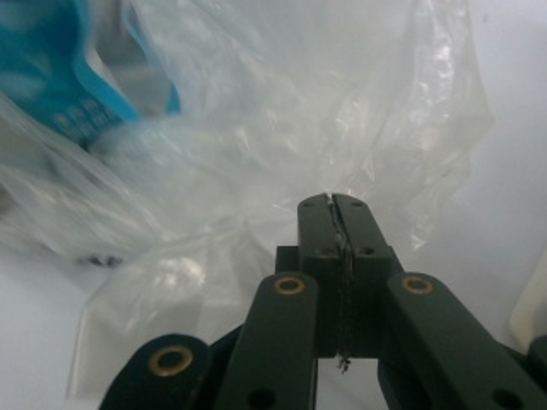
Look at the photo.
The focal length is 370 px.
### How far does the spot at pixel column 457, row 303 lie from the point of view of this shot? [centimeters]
6.3 centimeters.

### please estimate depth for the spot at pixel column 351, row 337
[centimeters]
7.7 centimeters.

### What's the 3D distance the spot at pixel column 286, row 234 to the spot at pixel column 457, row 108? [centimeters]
9.8 centimeters.

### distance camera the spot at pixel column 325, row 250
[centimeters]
8.2 centimeters.

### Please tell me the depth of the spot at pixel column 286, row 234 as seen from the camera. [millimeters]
134 millimeters.

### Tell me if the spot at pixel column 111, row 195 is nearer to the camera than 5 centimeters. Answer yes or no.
No.

